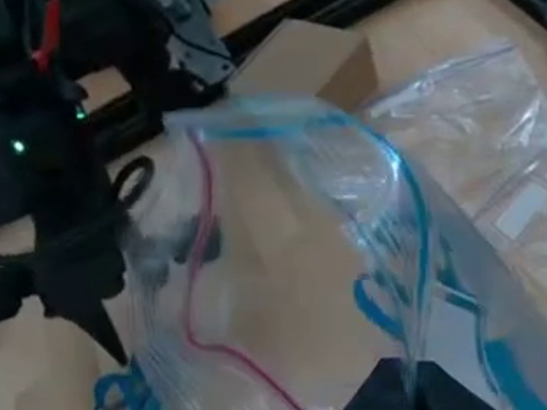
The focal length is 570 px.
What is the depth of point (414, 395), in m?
0.09
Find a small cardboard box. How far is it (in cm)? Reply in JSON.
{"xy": [313, 58], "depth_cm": 54.0}
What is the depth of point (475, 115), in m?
0.51
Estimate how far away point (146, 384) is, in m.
0.47
